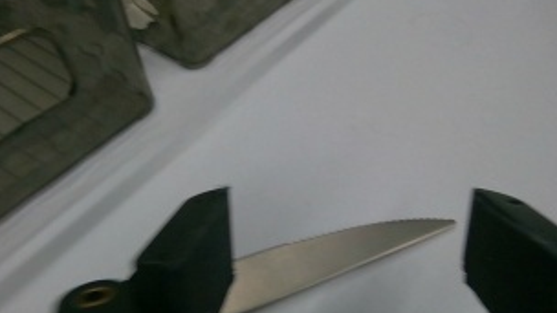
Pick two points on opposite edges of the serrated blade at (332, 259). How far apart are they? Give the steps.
True size ≈ 1.9 cm
Edge pixels: (322, 234), (338, 275)
Size in pixels = sqrt((338 - 322)^2 + (275 - 234)^2) = 44 px
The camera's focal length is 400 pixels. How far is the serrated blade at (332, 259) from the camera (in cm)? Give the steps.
Depth = focal length * true size / size in pixels = 400 * 1.9 / 44 = 17.3 cm
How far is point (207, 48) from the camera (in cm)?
21.8
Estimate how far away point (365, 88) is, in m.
0.221
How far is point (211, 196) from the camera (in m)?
0.094
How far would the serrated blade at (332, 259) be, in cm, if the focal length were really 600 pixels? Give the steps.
Depth = focal length * true size / size in pixels = 600 * 1.9 / 44 = 25.9 cm
